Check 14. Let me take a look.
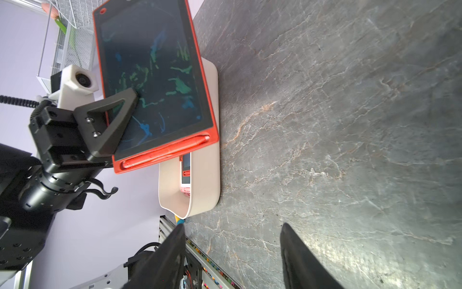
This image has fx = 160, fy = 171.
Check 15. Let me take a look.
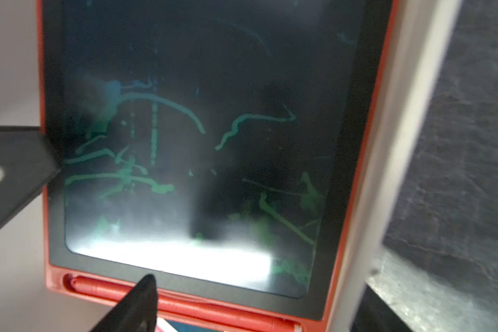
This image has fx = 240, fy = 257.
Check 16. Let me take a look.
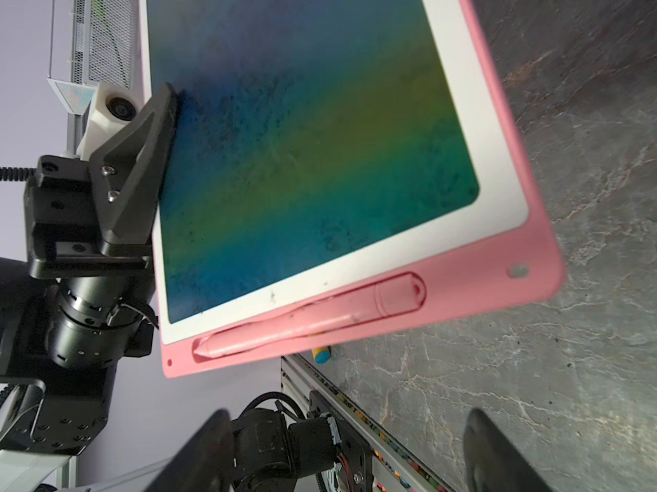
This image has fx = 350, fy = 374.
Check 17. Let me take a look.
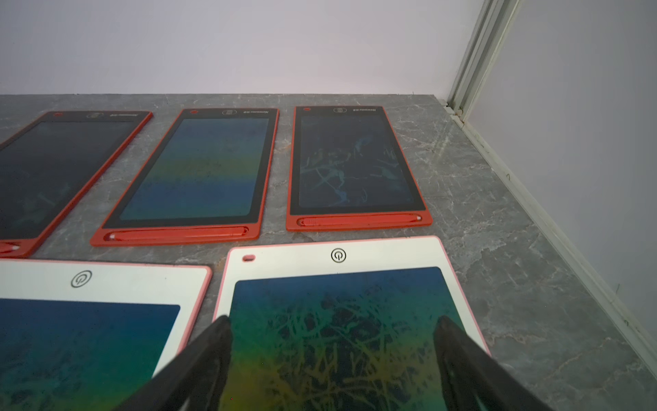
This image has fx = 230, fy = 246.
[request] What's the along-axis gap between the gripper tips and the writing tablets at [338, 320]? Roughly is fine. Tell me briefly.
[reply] The writing tablets at [338, 320] are 0.05m ahead.
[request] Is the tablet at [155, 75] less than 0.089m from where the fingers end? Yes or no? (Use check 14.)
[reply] No.
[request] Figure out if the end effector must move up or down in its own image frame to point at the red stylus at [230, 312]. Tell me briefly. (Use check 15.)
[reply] Down, in the image.
